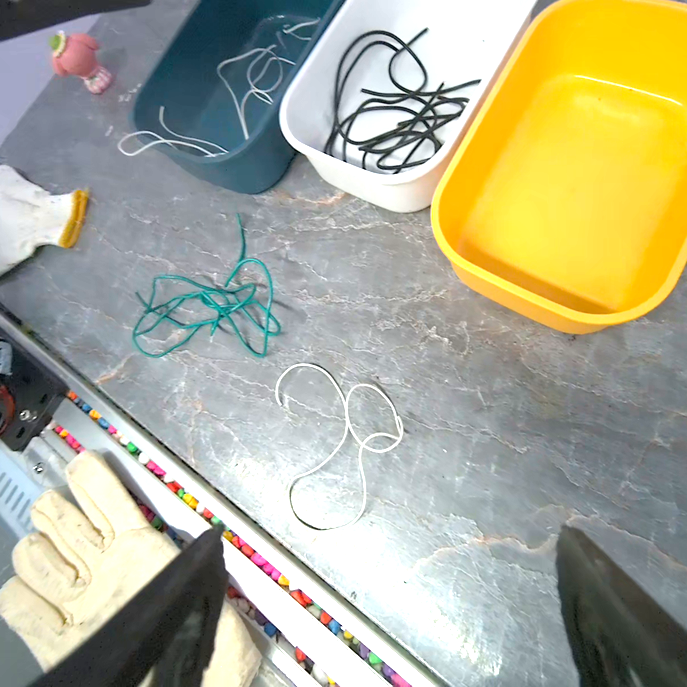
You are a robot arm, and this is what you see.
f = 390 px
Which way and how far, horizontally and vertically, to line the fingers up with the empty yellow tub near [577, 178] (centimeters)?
right 16.4 cm; up 4.8 cm
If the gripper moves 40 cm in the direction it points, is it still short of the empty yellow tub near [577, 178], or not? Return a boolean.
false
